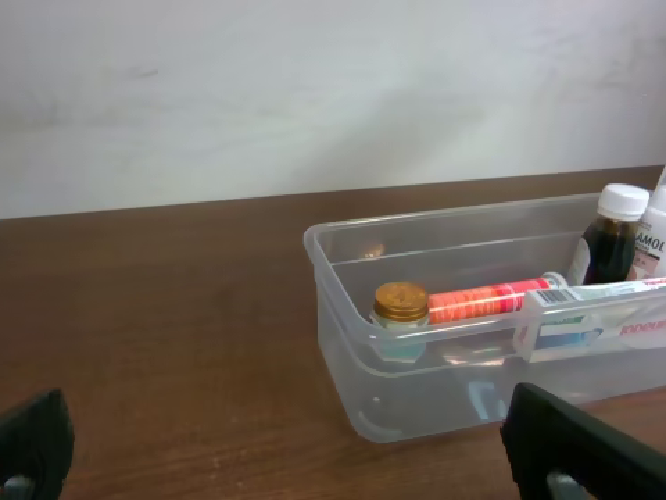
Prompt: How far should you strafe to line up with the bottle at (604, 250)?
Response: 24.9 cm right

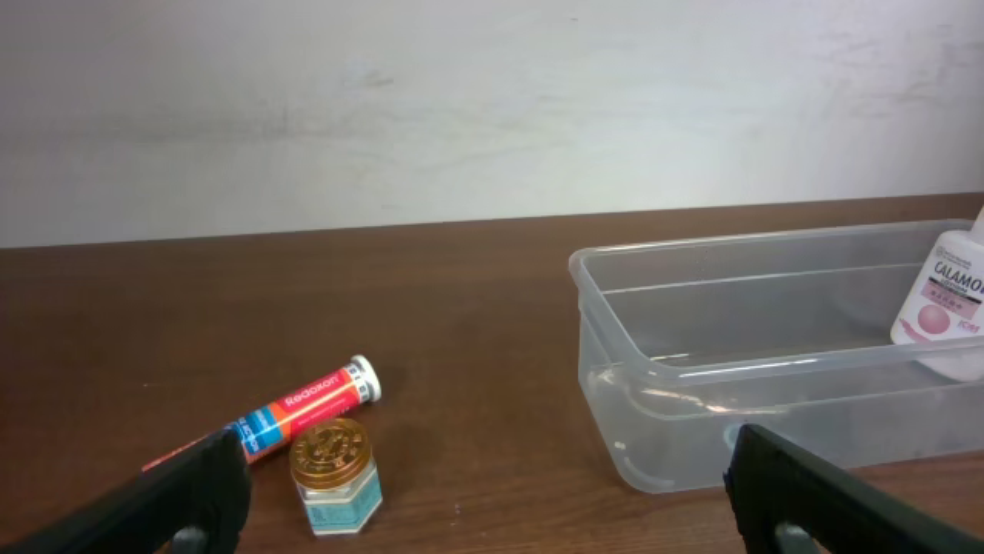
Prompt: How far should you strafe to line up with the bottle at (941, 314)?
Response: 30.8 cm right

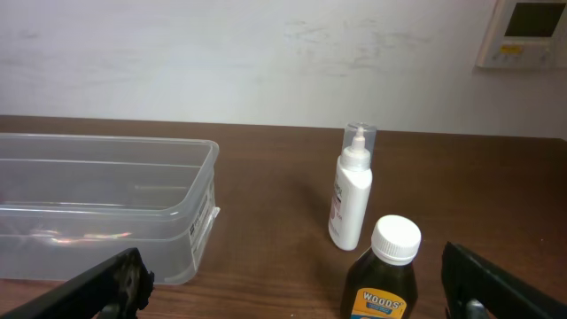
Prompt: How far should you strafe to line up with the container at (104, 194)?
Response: 23.0 cm left

